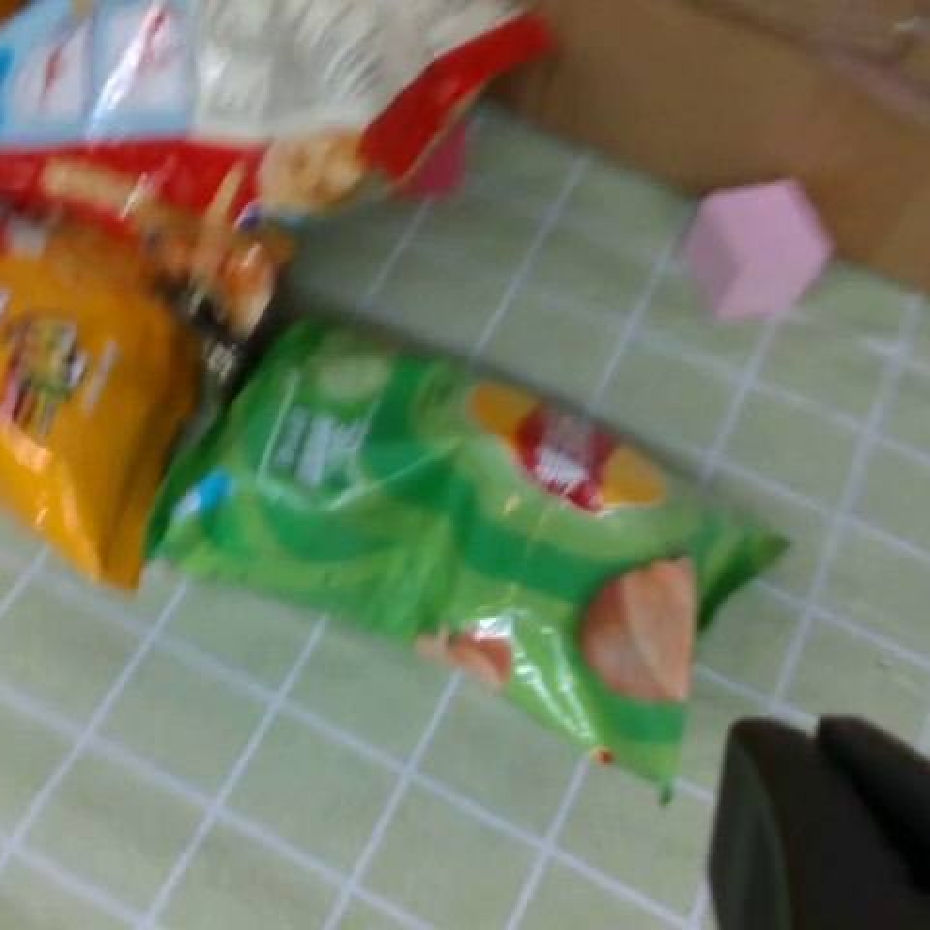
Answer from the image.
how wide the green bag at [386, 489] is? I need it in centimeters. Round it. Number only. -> 9
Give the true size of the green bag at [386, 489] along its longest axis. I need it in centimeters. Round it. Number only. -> 15
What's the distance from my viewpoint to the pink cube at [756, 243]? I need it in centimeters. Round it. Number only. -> 45
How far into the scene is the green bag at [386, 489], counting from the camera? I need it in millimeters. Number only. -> 342
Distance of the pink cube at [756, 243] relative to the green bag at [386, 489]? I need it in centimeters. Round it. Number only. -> 20
